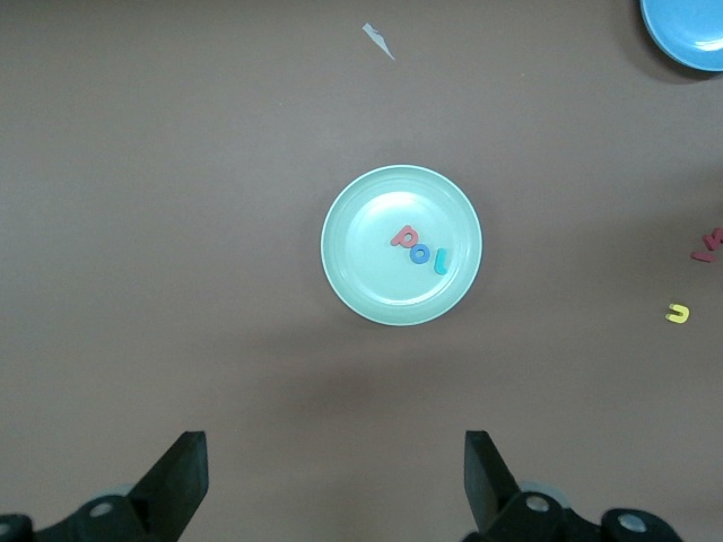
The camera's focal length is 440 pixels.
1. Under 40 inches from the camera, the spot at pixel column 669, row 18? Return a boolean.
True
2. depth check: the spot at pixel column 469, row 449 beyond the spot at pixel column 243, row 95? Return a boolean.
False
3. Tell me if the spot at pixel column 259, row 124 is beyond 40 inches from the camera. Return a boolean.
False
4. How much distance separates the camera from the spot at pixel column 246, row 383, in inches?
22.8 inches.
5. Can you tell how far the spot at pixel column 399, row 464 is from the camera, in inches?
23.5 inches.
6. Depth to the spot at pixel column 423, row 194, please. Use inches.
21.6 inches.
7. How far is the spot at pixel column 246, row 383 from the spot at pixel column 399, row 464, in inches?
9.2 inches.
